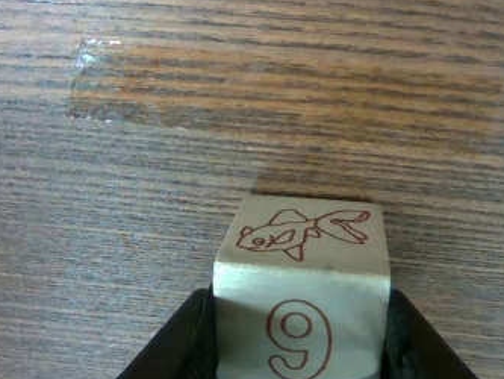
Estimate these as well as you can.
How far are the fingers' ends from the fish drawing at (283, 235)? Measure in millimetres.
around 16 mm
